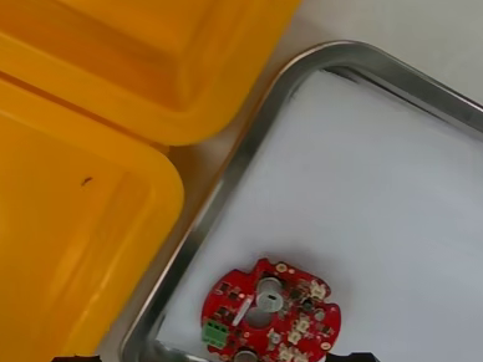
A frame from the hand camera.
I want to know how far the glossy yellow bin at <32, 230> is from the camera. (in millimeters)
291mm

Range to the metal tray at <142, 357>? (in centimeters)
31.5cm

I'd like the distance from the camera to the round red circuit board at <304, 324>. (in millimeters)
316mm

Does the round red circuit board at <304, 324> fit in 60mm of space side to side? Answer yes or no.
no

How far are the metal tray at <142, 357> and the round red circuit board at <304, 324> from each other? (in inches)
4.2in

